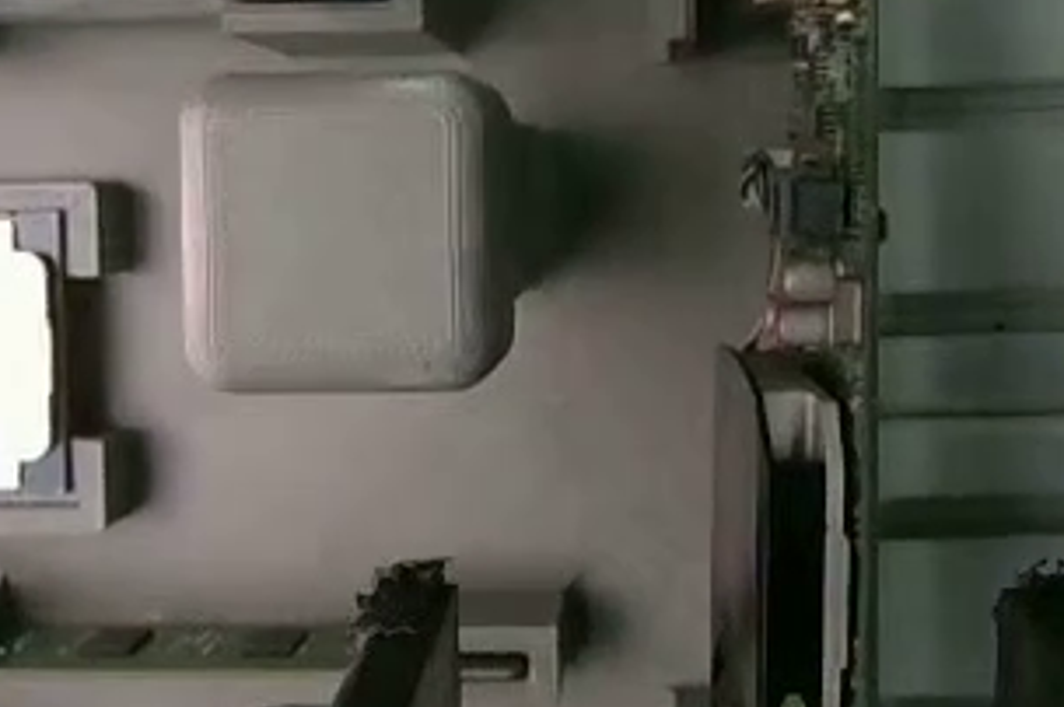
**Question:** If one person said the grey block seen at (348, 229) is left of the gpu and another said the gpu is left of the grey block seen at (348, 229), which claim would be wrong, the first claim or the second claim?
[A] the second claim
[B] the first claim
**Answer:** A

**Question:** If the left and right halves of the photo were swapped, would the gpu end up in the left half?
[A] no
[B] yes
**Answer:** B

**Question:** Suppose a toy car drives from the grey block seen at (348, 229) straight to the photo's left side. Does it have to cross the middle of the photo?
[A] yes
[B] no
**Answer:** B

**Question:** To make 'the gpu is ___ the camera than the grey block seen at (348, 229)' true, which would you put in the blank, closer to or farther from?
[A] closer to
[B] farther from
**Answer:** B

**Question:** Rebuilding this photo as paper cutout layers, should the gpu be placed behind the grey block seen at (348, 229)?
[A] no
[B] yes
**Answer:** B

